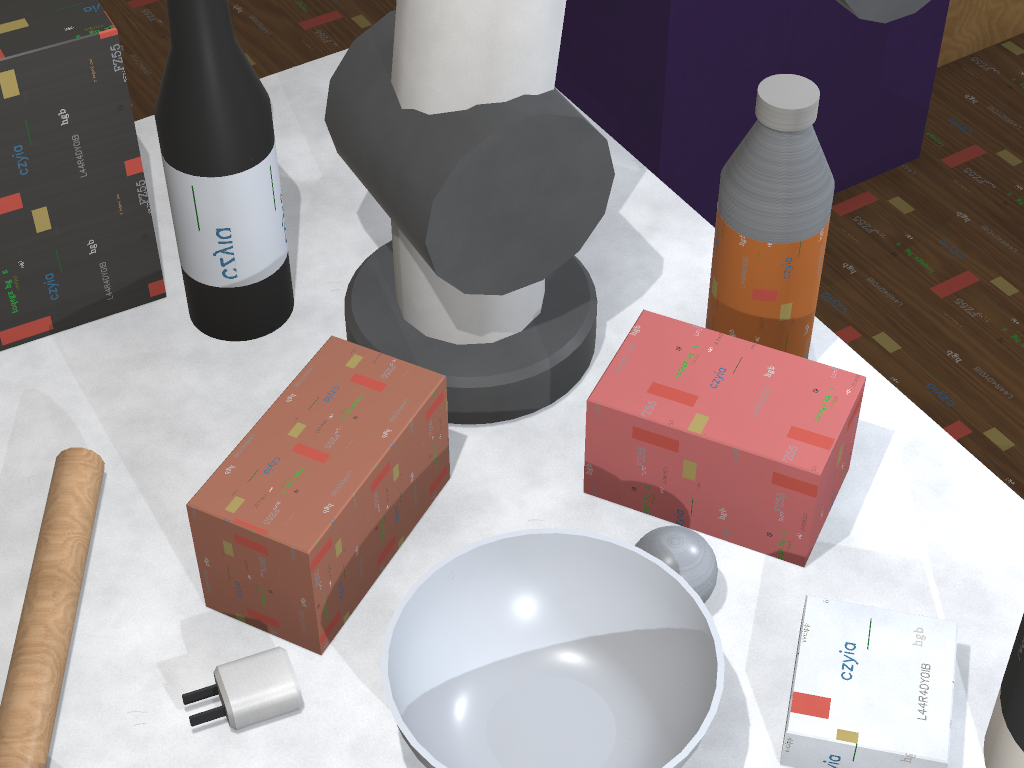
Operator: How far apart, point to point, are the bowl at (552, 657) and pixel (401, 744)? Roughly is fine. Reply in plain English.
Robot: Measured point to point, the bowl at (552, 657) and pixel (401, 744) are 8cm apart.
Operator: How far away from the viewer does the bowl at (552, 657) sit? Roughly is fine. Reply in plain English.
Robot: The camera sees the bowl at (552, 657) at a depth of 82cm.
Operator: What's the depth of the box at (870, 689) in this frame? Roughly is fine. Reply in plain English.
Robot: The distance from the camera to the box at (870, 689) is 78cm.
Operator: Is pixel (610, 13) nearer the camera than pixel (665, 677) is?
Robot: nope
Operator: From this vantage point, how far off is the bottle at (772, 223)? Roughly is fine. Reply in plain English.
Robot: The bottle at (772, 223) sits 87cm from the camera.
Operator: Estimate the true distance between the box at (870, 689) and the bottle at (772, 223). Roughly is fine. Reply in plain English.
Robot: Measured point to point, the box at (870, 689) and the bottle at (772, 223) are 24cm apart.
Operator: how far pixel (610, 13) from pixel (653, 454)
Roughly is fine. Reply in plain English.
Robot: Pixel (653, 454) lies at a distance from pixel (610, 13) of about 128cm.
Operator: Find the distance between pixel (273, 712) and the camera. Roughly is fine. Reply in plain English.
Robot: The estimated depth of pixel (273, 712) from the camera is 80cm.
